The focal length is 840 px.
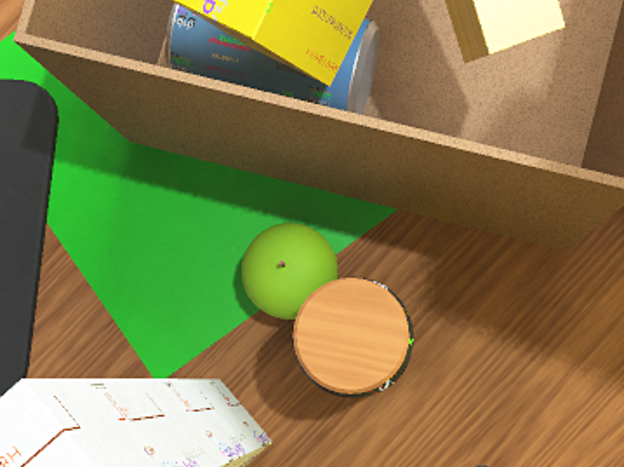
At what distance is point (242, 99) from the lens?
401 millimetres

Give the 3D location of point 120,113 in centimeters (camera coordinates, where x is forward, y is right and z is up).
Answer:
(50.2, -11.2, 7.0)

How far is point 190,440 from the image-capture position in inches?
14.63

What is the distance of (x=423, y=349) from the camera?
1.748 feet

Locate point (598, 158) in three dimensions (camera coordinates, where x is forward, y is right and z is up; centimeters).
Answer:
(47.7, 16.4, 4.3)

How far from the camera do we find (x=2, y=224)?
567mm

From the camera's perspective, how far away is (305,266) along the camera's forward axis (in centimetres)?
49.6

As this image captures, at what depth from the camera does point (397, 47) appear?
56.6cm

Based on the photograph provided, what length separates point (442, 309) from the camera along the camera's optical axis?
536 mm

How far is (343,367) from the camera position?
0.410 metres

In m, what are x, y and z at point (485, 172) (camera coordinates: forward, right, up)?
(0.406, 0.084, 0.029)

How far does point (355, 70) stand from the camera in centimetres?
49.9
